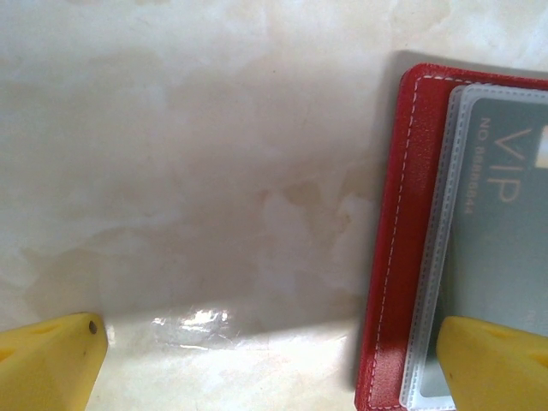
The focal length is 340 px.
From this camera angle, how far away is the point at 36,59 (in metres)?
0.08

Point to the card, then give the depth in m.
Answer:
[505,215], 0.091 m

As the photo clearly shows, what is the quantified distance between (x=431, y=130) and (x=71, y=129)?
0.297 feet

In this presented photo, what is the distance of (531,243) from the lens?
94 mm

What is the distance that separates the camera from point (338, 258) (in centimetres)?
9.9

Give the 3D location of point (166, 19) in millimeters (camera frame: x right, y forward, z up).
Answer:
(-24, 79, 45)

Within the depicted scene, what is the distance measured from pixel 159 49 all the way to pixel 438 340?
107 mm

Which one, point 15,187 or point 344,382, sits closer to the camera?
point 15,187

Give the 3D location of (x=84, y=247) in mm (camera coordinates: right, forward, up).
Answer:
(-48, 88, -10)

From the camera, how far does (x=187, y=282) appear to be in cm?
9.4

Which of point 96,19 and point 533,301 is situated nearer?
point 96,19

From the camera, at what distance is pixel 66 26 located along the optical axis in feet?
0.25

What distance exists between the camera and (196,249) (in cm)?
9.2

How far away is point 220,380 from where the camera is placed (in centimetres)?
10.3

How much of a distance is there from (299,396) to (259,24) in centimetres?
11.0

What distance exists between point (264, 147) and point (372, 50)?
1.49 inches

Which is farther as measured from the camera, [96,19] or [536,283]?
[536,283]

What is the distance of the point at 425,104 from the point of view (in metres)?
0.09
